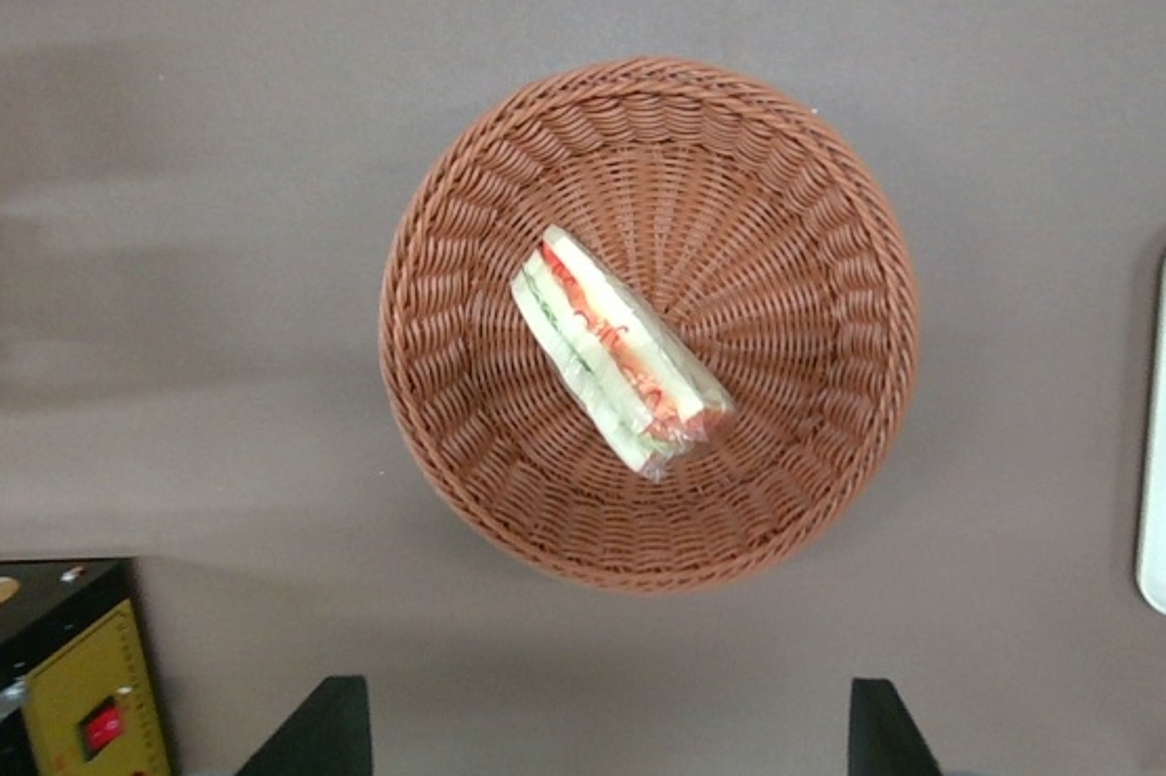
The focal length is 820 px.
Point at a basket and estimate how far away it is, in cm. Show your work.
Pixel: (837, 187)
Edges: (380, 325), (915, 325)
Apparent span = 915 − 380 = 535 px
Physical span ≈ 28.8 cm
Distance = focal length × physical span / apparent span = 820 × 28.8 / 535 = 44.1 cm
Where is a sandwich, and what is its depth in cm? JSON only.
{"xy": [619, 355], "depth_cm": 39.8}
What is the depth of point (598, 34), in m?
0.450
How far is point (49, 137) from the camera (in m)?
0.457
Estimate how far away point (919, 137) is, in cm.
46.8
